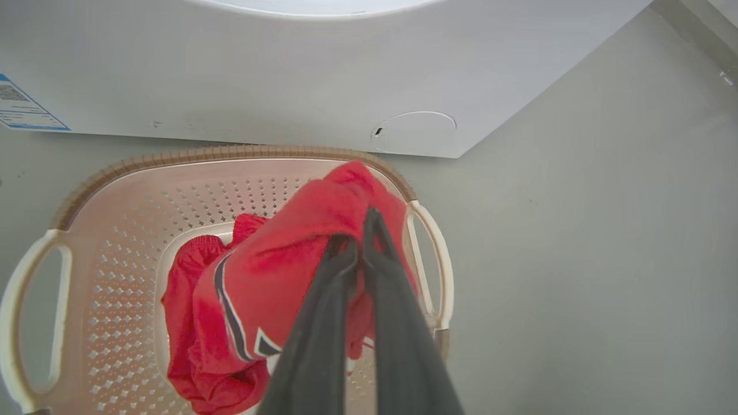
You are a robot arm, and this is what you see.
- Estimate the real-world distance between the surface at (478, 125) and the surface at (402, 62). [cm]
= 16.9
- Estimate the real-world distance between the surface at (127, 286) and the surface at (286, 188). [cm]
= 18.6
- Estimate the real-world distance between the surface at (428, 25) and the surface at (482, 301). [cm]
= 39.0
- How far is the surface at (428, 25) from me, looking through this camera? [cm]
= 22.8
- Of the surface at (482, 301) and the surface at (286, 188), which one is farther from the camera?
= surface at (482, 301)
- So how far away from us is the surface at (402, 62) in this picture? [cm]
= 26.6
